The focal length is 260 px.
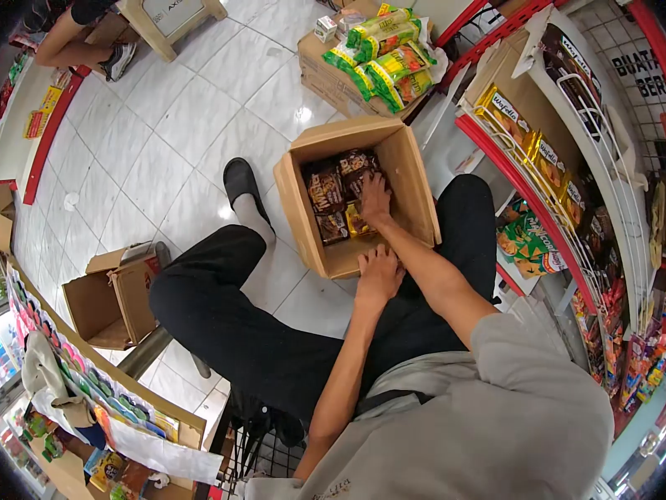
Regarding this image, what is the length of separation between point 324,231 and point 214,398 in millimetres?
1059

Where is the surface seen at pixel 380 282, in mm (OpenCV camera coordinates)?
(87, 59, 463)

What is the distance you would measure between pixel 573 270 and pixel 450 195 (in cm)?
45.0

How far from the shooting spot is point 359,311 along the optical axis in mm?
432

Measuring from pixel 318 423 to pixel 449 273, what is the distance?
0.350 metres

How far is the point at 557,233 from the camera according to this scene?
448 mm

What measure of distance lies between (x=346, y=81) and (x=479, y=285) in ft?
2.013

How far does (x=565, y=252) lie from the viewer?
1.534 feet

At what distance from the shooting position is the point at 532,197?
1.392ft

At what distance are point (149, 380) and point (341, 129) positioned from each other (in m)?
1.551

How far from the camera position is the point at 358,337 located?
42.4 centimetres

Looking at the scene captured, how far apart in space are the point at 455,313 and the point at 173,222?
1026 mm

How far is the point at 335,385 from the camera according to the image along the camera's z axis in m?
0.409

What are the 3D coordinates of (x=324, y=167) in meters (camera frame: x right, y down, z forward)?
(-0.026, -0.243, 0.725)

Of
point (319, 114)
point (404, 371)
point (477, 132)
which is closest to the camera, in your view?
point (477, 132)

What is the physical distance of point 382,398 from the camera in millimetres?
410

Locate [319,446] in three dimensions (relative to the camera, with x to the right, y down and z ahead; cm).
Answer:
(-2.5, 34.0, 34.8)

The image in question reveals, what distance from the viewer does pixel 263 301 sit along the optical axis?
0.970m

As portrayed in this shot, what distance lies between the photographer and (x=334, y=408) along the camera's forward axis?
0.393 m

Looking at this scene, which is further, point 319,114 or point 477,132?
point 319,114

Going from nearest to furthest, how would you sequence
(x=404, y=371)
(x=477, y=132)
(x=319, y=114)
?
1. (x=477, y=132)
2. (x=404, y=371)
3. (x=319, y=114)

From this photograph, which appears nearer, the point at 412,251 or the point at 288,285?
the point at 412,251
